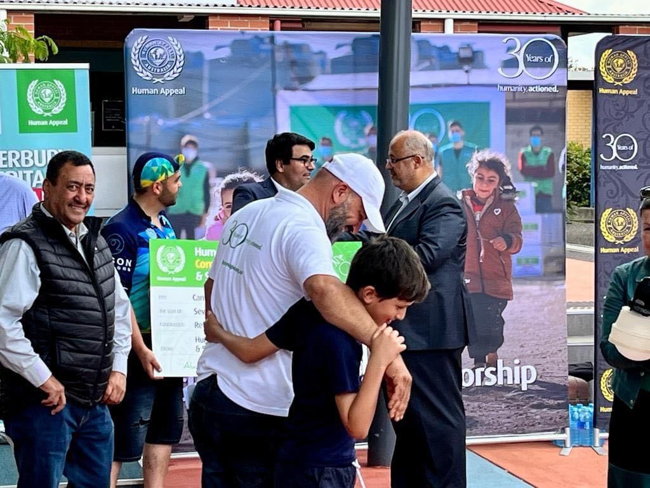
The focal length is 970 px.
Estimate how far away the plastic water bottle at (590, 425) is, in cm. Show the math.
Endpoints: (589, 404), (590, 446)
Physical size ≈ 26.9 cm
Apparent size = √((590 - 589)² + (446 - 404)²) = 42 px
Distance from the camera = focal length · physical size / apparent size = 970 · 26.9 / 42 = 621.3 cm
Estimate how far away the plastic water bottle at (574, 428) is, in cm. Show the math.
Endpoints: (572, 404), (574, 446)
Physical size ≈ 26.7 cm
Apparent size = √((574 - 572)² + (446 - 404)²) = 42 px
Distance from the camera = focal length · physical size / apparent size = 970 · 26.7 / 42 = 616.6 cm
